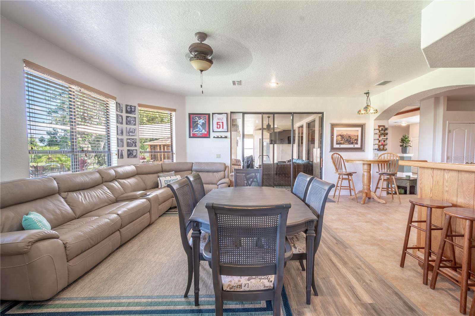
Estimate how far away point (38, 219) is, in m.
1.73
